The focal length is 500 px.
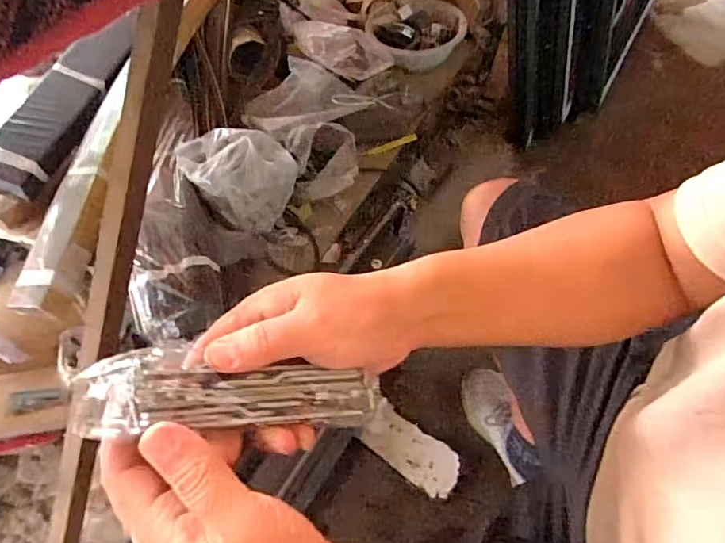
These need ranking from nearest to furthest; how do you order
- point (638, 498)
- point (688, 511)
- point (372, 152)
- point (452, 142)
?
point (688, 511)
point (638, 498)
point (372, 152)
point (452, 142)

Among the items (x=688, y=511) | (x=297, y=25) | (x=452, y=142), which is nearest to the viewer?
(x=688, y=511)

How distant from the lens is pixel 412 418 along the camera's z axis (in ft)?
3.162

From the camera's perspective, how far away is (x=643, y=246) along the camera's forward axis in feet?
1.321

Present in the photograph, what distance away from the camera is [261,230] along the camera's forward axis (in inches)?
35.25

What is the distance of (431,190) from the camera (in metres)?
1.264

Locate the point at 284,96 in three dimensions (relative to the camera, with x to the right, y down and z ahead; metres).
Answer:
(-0.172, -0.388, 1.067)

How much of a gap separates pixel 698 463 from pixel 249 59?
45.39 inches

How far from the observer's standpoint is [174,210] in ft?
2.741

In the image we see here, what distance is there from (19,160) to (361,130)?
26.81 inches

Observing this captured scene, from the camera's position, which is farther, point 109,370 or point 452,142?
point 452,142

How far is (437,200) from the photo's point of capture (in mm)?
1267

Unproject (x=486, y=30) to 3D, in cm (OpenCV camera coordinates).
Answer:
(38.2, -74.4, 147.5)

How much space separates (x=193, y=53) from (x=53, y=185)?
0.452 m

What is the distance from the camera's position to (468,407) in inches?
38.12

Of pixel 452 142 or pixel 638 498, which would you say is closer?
pixel 638 498

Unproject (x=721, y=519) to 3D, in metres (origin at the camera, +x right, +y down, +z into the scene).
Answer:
(0.209, 0.143, 0.314)

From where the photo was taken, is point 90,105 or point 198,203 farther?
point 90,105

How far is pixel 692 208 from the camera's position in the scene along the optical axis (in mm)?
368

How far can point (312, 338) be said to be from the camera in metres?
0.301

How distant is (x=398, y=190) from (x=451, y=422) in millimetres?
557

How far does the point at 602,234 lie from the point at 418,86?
923 millimetres

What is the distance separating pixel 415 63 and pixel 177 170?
639 millimetres
